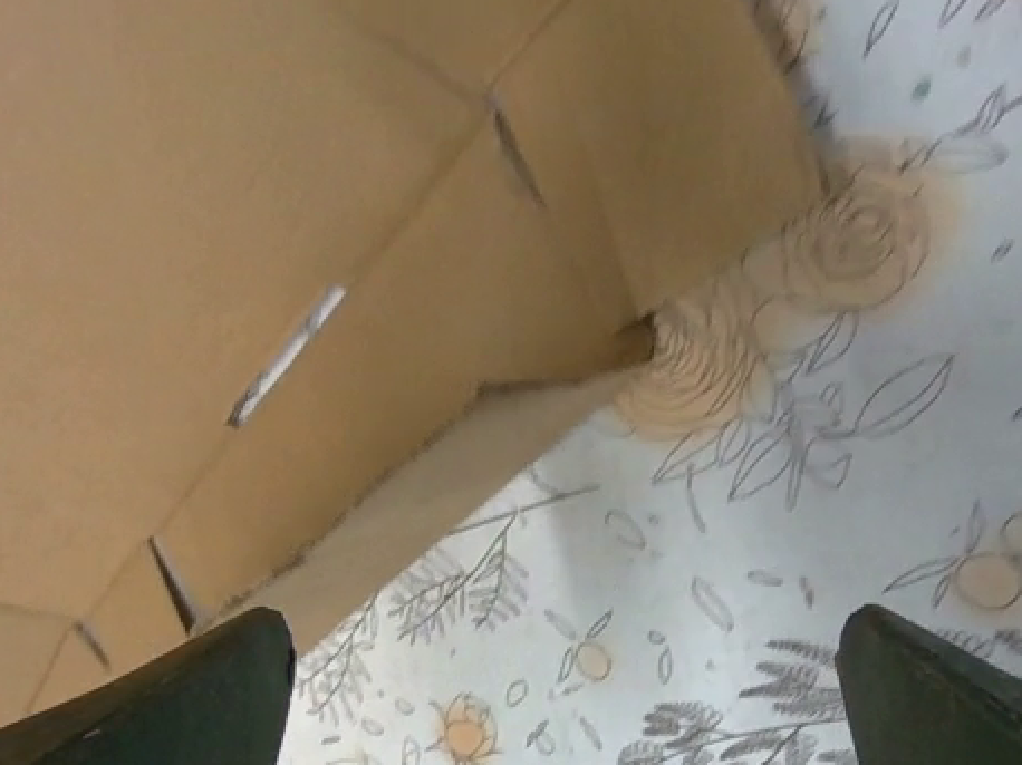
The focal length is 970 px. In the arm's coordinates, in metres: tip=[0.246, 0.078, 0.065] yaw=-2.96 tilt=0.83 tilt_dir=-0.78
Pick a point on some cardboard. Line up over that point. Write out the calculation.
Cardboard: pixel (117, 186)
Going straight down, the gripper lands at: (726, 539)
Gap right in the picture ≈ -0.121 m
Gap up in the picture ≈ 0.074 m
Picture right, in the arm's axes = (cos(yaw), sin(yaw)) = (cos(-2.96), sin(-2.96)) = (-0.984, -0.181)
Picture up, in the arm's axes = (-sin(yaw), cos(yaw)) = (0.181, -0.984)
Move = gap right × picture right + gap up × picture up = -0.121 × (-0.984, -0.181) + 0.074 × (0.181, -0.984) = (0.132, -0.051) m
New position = tip + move = (0.246, 0.078) + (0.132, -0.051) = (0.378, 0.027) m
Length of the move = √(0.132² + (-0.051)²) = 0.142 m
Lined up already (within 0.02 m)? 0.142 ≥ 0.02, so no
